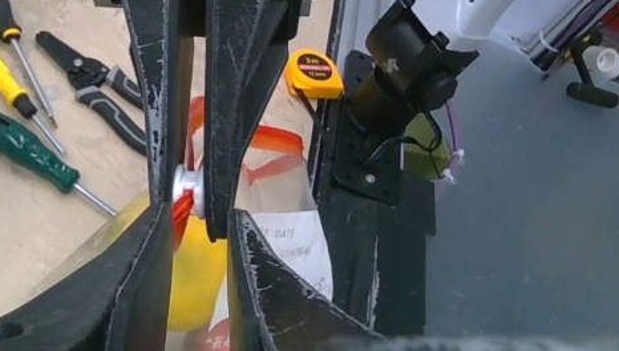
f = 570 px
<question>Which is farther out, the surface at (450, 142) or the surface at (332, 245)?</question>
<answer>The surface at (450, 142), it's more distant.</answer>
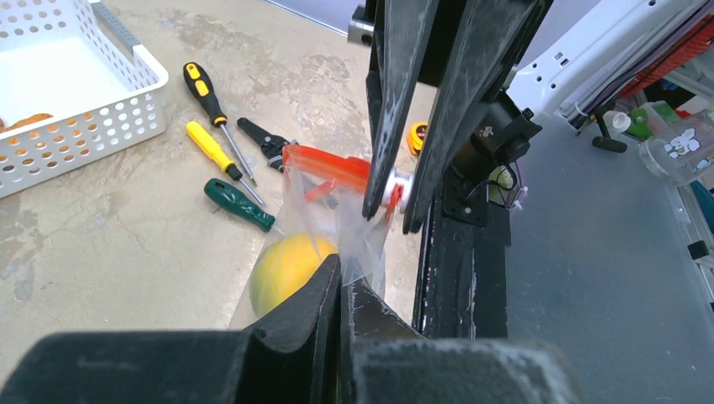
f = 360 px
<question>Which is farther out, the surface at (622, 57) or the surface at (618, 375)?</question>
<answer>The surface at (622, 57), it's more distant.</answer>
